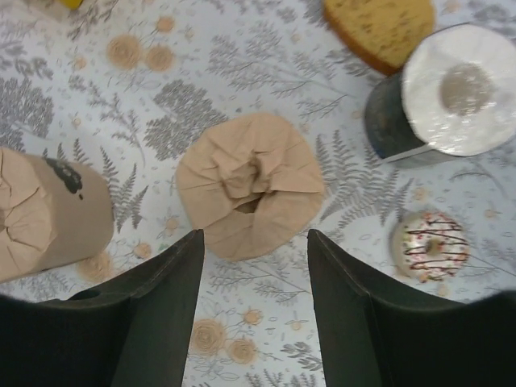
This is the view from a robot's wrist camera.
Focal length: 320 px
- Moving the sprinkled doughnut which way, right or left, would make it less off-centre in the picture? Return JSON.
- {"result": "left"}
- Would telling the robot to swing its gripper leftward in the camera frame send it toward it or away from it, with respect to the sprinkled doughnut? Return JSON.
- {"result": "away from it"}
